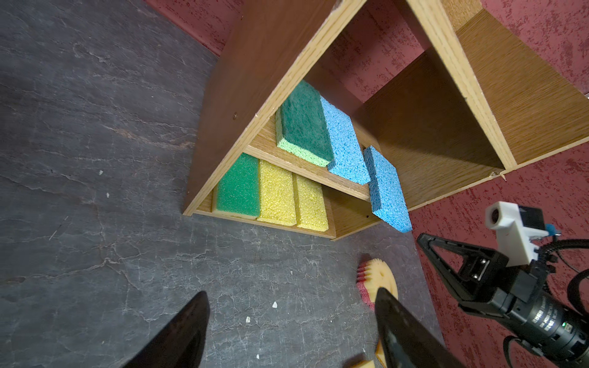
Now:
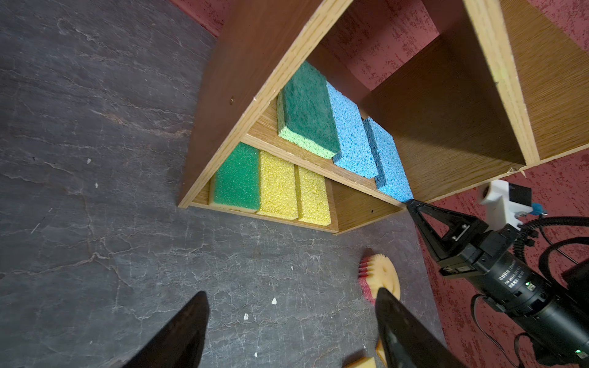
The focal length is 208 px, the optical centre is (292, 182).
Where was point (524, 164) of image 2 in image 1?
[503, 168]
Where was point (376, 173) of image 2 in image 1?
[369, 179]
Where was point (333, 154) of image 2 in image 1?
[327, 162]
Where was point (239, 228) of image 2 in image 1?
[240, 234]
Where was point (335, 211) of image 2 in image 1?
[332, 217]
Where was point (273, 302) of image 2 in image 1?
[274, 305]
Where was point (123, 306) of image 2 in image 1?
[132, 308]
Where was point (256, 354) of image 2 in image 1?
[258, 356]
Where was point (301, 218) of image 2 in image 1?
[299, 224]
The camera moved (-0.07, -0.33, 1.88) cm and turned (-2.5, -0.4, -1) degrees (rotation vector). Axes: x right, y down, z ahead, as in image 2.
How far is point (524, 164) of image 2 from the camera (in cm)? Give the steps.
Same point in image 1: (503, 168)
Lens distortion: small
Without the rotation = (503, 168) rotated by (2.5, 0.4, 1) degrees = (507, 162)
Parallax in x = 507 - 524 = -17 px
Pixels from centre = 507 - 292 = 215 px
Depth = (focal length · move right - pixels from centre · move ahead) / parallax = (208 · (-0.07) - 215 · 1.88) / (-17) = (-14.56 - 404.2) / (-17) = -418.76 / (-17) = 24.6 cm
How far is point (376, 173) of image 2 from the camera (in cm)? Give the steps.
Same point in image 1: (369, 179)
Lens distortion: small
Without the rotation = (369, 179) rotated by (2.5, 0.4, 1) degrees = (371, 171)
Parallax in x = 371 - 376 = -5 px, too small to triangulate
Depth ≈ 28.1 cm
